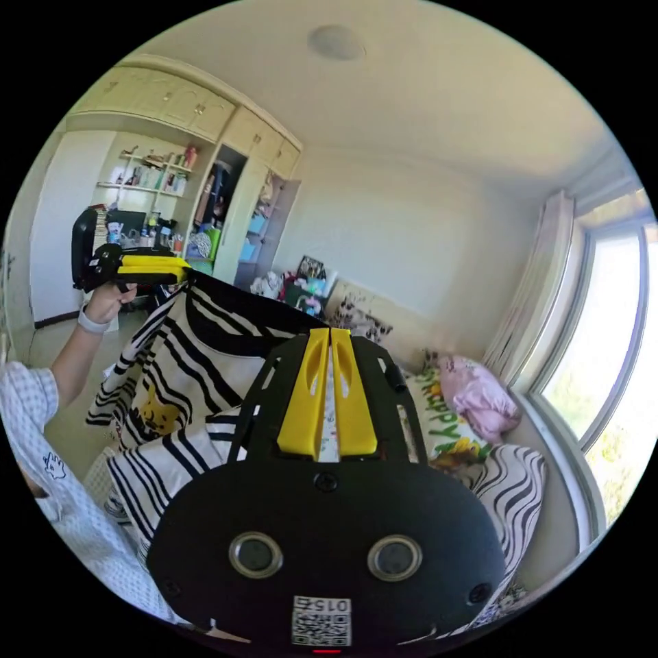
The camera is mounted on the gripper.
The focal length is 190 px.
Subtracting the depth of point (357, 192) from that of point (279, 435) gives -2.07 metres.
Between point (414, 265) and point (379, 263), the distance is 0.43 metres.
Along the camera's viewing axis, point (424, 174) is 1.77 metres out.
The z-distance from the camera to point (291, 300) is 2.34 metres.
